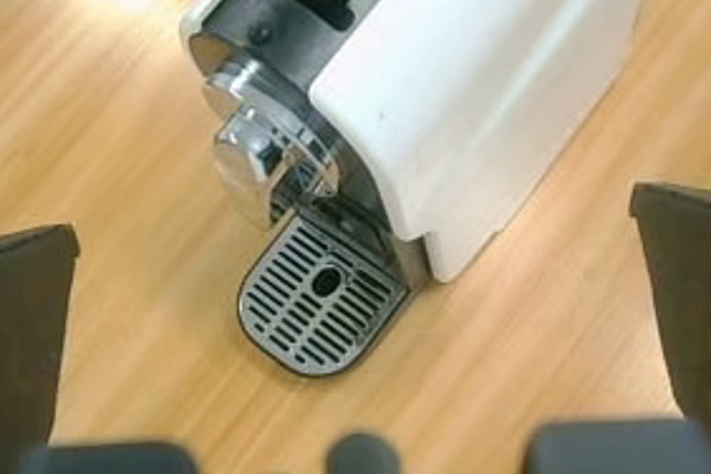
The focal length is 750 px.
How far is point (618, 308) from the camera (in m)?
0.414
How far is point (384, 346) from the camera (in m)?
0.431
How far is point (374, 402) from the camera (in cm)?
42.2
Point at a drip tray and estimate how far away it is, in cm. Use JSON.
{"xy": [321, 296], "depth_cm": 42.1}
